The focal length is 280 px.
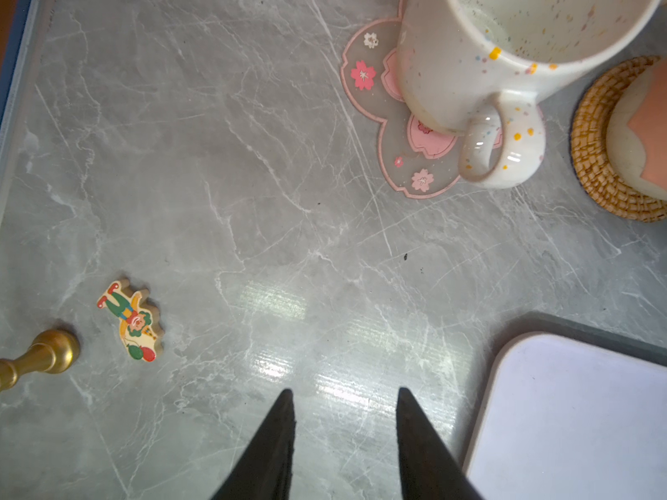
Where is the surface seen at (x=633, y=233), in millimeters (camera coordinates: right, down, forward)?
(222, -12, 196)

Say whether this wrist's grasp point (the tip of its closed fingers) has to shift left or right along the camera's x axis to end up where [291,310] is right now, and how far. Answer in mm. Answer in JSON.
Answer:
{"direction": "left", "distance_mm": 35}

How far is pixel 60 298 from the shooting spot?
0.213 metres

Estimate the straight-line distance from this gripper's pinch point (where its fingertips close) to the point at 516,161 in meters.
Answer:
0.109

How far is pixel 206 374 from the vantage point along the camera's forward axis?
21.3 centimetres

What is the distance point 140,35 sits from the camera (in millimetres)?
199

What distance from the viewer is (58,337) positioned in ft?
0.674

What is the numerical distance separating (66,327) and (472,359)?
0.298 meters

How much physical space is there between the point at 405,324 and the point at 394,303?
0.057ft

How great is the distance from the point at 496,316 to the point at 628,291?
0.330 ft

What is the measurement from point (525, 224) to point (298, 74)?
19.2cm

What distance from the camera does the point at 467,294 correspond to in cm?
20.2

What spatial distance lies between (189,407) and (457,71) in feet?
0.855

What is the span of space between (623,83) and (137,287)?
37.1cm

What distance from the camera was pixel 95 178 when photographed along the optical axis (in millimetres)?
207

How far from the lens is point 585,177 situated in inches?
7.44

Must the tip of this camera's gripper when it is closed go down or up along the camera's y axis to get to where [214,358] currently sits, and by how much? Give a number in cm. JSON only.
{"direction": "down", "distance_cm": 2.6}

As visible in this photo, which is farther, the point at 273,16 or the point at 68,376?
the point at 68,376

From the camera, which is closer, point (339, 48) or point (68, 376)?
point (339, 48)

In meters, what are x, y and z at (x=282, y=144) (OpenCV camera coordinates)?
(-0.036, -0.070, 0.200)

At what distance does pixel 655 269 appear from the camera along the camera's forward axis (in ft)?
0.644

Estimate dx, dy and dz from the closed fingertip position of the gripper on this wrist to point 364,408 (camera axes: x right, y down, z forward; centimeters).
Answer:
(1.9, 6.2, 11.5)

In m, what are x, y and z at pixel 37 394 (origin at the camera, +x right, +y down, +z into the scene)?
(-0.217, 0.100, 0.218)

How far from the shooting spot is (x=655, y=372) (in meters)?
0.196
